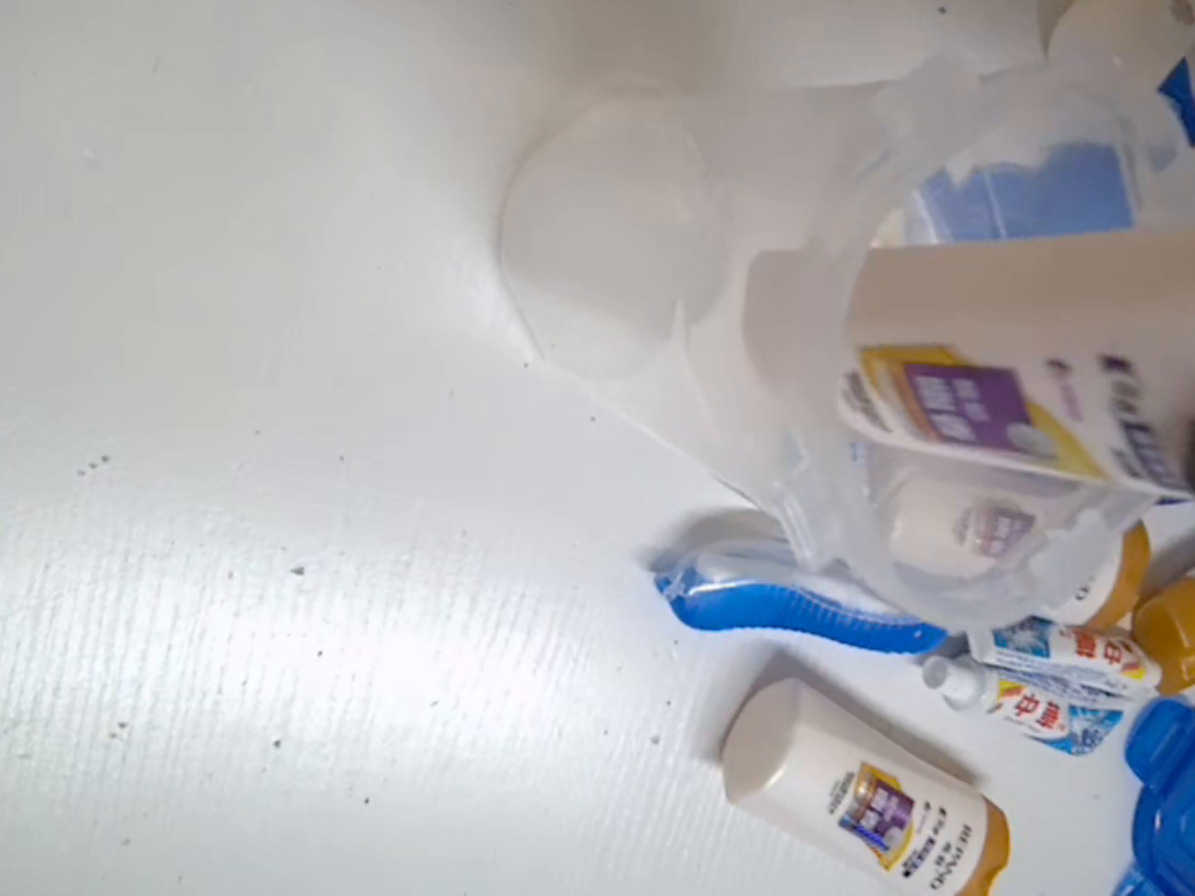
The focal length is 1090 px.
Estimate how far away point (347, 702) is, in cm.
28.3
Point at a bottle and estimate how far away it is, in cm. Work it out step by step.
Location: (816, 770)
Edges: (833, 857), (897, 746)
Span in pixels = √((897 − 833)² + (857 − 746)²) = 128 px
Actual span ≈ 3.8 cm
Depth = focal length × actual span ÷ span in pixels = 1090 × 3.8 ÷ 128 = 32.4 cm
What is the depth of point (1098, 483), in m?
0.176
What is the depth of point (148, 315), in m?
0.242
